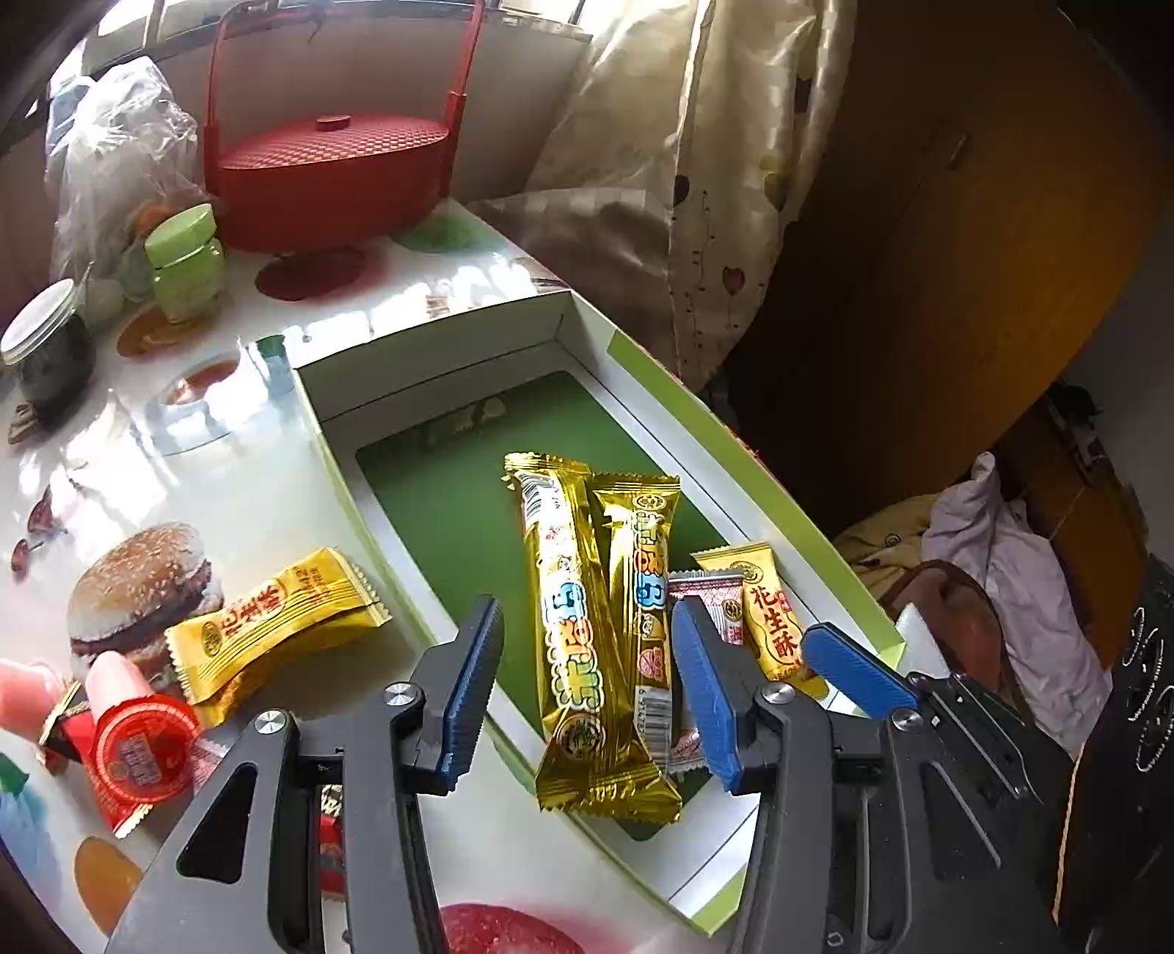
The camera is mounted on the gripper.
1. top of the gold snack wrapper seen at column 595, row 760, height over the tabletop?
41 millimeters
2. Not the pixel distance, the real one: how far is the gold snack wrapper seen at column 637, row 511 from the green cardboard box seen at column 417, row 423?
104 millimeters
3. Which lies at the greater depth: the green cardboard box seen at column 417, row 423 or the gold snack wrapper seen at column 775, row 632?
the green cardboard box
